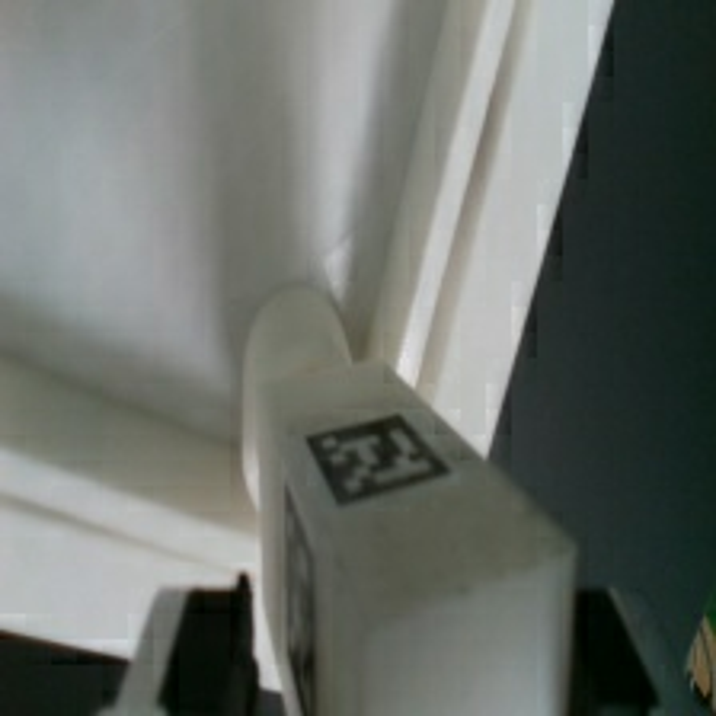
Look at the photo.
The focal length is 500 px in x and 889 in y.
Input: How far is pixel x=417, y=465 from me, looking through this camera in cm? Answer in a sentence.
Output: Pixel x=417, y=465 sits about 8.2 centimetres away.
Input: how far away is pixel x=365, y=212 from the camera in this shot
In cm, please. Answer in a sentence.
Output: That's 14.9 centimetres.
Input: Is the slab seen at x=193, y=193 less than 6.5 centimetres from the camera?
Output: No
